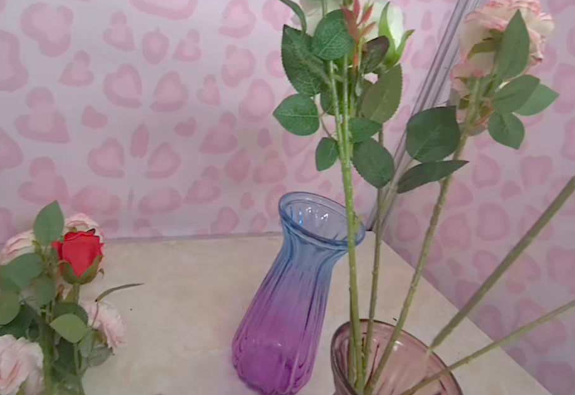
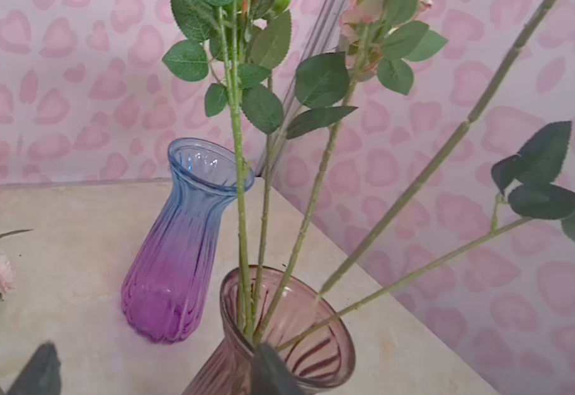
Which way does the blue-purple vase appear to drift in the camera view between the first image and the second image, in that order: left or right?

left

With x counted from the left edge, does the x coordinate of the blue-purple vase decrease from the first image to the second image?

yes

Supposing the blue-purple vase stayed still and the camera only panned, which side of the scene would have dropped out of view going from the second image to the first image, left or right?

right

